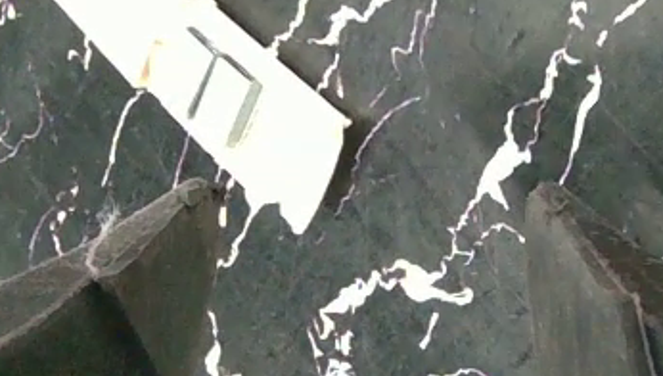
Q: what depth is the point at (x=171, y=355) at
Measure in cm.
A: Approx. 12.6 centimetres
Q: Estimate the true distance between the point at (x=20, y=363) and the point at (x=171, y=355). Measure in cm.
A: Approx. 4.8 centimetres
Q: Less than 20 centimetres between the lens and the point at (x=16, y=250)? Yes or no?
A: No
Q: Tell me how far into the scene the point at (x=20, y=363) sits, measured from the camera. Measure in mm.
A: Approx. 79 millimetres
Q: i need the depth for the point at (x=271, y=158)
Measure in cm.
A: Approx. 21.9 centimetres
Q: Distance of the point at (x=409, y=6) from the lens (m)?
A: Approx. 0.197 metres
